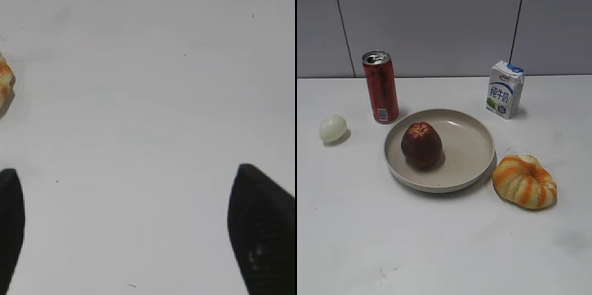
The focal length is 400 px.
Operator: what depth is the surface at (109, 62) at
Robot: About 47.0 centimetres.
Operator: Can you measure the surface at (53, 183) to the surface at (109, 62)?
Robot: About 16.6 centimetres.
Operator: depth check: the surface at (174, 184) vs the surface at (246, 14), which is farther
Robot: The surface at (246, 14).
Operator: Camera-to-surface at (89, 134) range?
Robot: About 41.5 centimetres.
